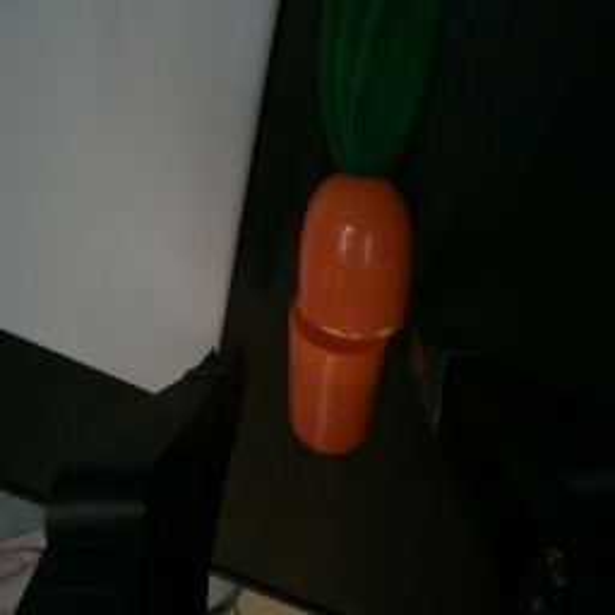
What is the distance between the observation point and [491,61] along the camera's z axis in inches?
3.88

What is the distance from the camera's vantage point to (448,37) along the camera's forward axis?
0.10 metres

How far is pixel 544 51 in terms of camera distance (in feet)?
0.32

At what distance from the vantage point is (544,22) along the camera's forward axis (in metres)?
0.09
